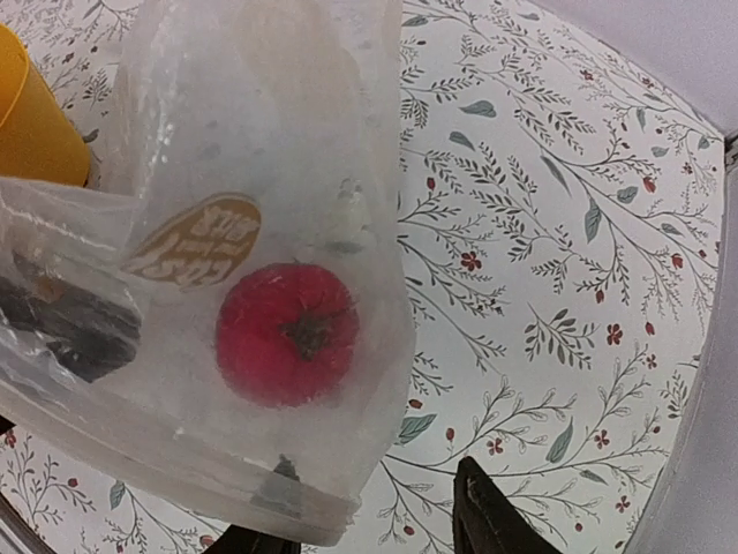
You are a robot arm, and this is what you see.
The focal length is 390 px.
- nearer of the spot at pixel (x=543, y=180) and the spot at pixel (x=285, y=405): The spot at pixel (x=285, y=405).
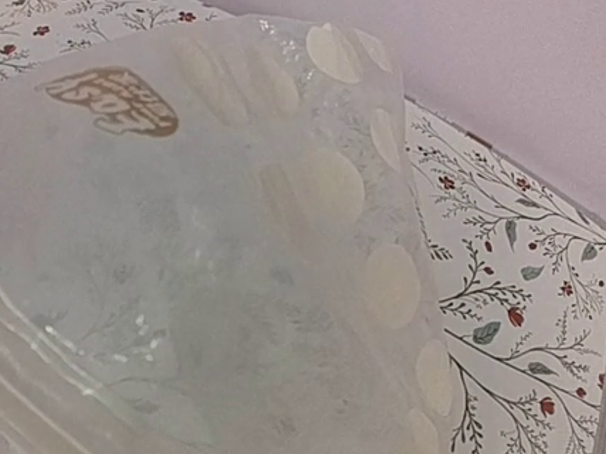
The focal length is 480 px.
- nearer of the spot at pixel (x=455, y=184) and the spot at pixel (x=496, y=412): The spot at pixel (x=496, y=412).
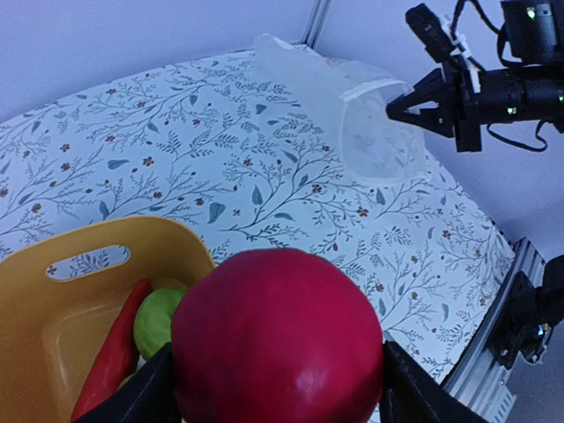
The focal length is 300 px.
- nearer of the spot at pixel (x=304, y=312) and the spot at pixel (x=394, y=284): The spot at pixel (x=304, y=312).
